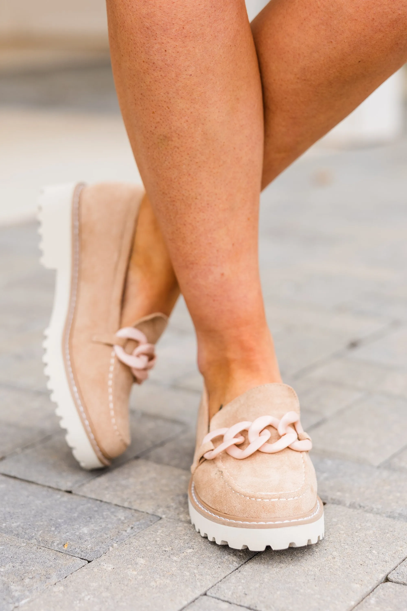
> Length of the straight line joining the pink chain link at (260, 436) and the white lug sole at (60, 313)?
approximately 23.9 cm
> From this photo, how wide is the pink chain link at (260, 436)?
approximately 2.6 cm
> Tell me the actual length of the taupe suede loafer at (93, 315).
approximately 25.1 cm
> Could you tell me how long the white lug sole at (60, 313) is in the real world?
approximately 25.7 cm
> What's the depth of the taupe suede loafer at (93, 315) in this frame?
approximately 103.4 cm
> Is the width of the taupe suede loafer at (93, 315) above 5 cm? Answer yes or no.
yes
